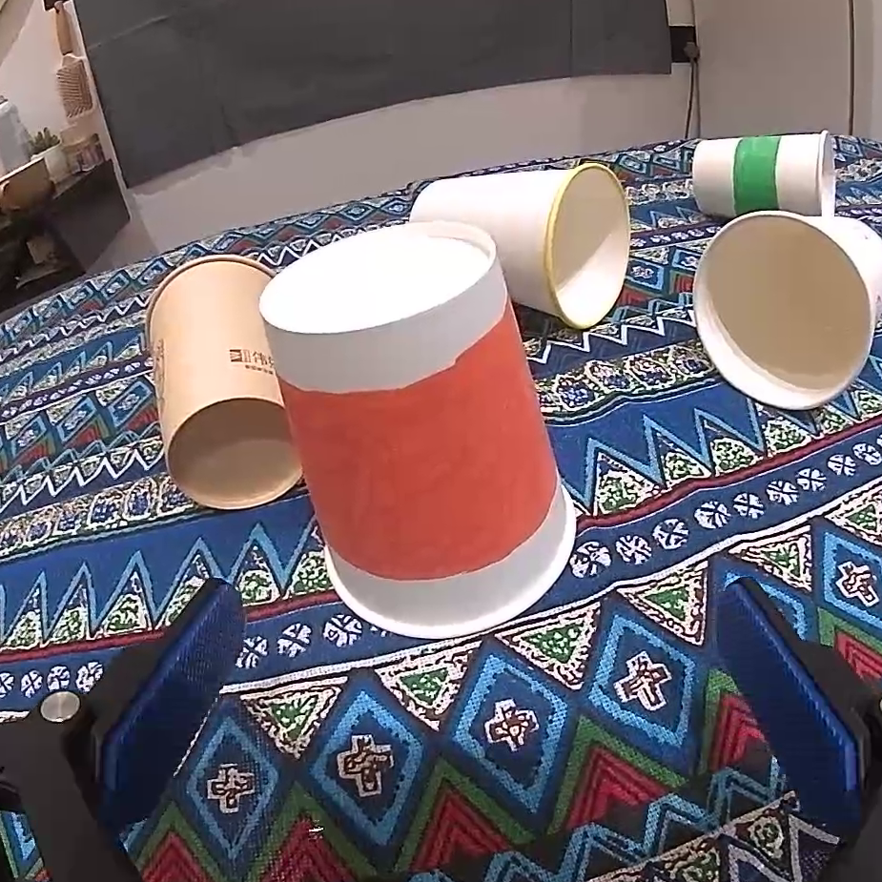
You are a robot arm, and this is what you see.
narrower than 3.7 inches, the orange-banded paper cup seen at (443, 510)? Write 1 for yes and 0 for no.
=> 1
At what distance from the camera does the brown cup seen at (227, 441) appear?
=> ~18.4 centimeters
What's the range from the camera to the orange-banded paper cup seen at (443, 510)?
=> ~13.0 centimeters
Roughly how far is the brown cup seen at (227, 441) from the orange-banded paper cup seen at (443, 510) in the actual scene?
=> ~9.4 centimeters
